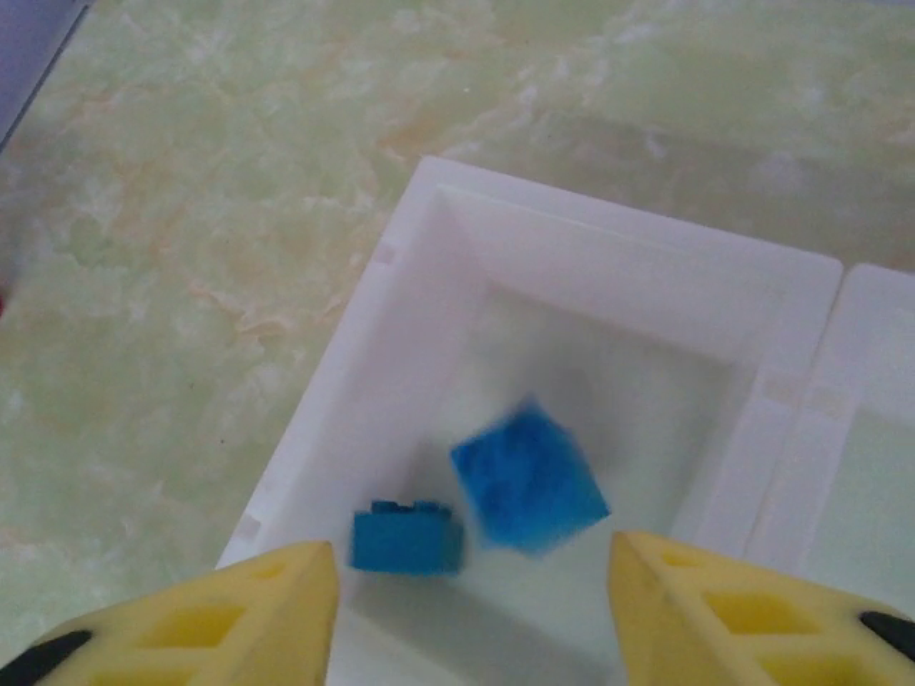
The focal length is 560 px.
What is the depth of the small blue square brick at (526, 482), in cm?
18.5
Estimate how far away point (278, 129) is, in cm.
30.5
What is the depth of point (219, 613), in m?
0.071
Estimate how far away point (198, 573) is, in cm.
24.3
